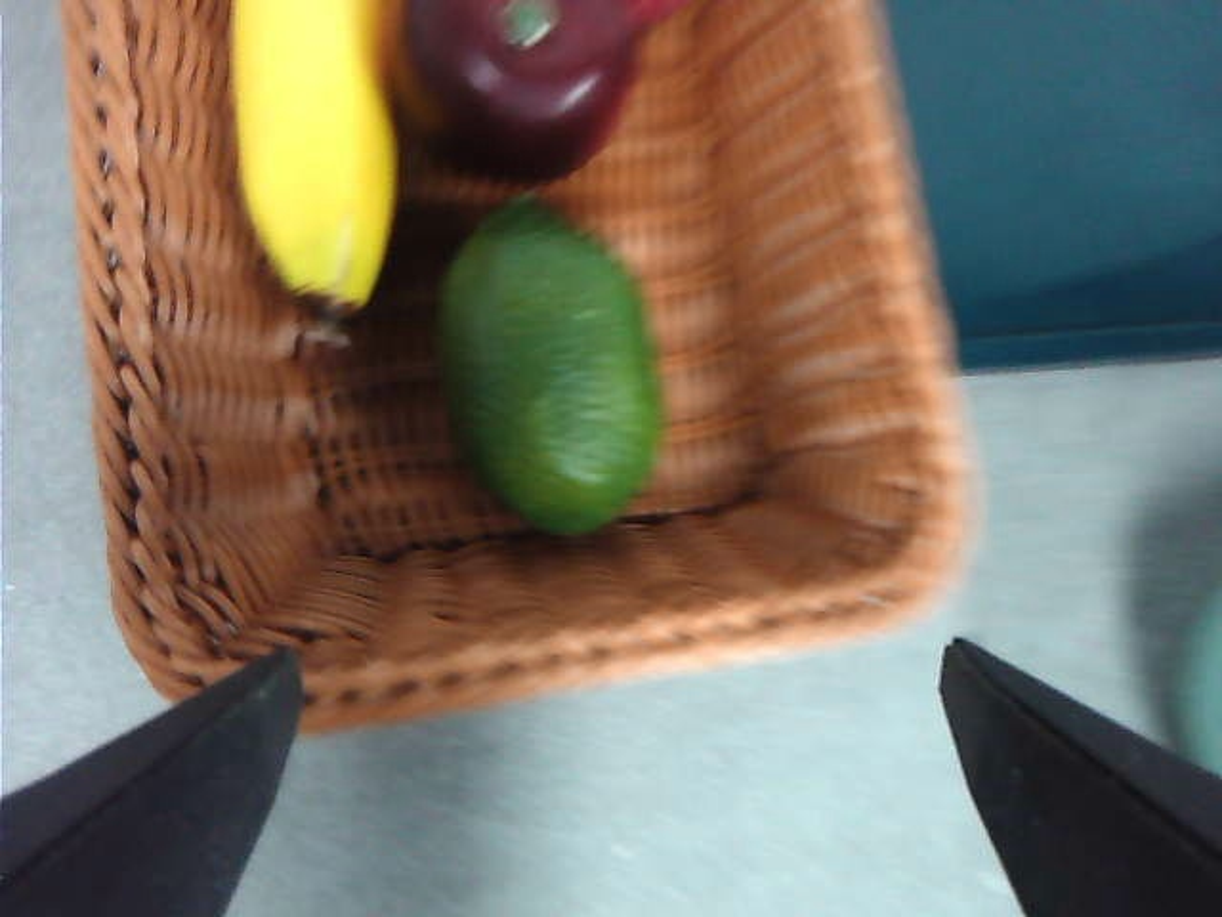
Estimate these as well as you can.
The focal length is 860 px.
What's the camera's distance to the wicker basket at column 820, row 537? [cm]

22.9 cm

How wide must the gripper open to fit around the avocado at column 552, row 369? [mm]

53 mm

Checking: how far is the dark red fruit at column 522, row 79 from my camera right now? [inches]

8.1 in

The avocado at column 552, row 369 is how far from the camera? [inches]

8.0 in

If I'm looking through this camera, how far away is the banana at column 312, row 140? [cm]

20.9 cm

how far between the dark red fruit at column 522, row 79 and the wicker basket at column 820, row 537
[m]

0.136 m

